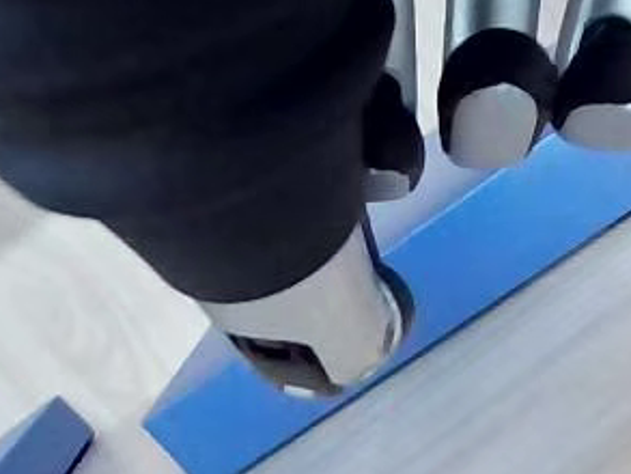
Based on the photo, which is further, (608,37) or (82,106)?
(608,37)

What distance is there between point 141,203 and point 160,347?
1.314 feet

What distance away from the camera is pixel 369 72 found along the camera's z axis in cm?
6.5

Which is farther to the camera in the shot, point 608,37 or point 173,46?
point 608,37

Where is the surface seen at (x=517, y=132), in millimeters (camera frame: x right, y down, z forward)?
(37, -19, 115)

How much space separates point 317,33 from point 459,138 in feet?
0.21

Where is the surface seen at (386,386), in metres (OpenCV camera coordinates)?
(0.024, 0.050, 0.216)

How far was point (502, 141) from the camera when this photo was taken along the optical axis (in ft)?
0.38

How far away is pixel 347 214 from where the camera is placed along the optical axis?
7.9 centimetres

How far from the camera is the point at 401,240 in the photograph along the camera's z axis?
20.7cm

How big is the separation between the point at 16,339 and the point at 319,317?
41.2 cm

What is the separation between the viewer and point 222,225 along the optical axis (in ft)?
0.23

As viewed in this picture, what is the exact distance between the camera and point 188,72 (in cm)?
5.4

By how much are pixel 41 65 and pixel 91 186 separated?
0.01 m

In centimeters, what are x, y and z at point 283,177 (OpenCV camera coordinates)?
(-0.3, -0.6, 6.7)

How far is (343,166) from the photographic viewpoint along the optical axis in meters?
0.07

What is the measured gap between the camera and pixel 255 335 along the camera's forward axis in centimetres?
8.8

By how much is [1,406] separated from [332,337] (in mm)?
429

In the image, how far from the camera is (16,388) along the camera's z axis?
452 millimetres
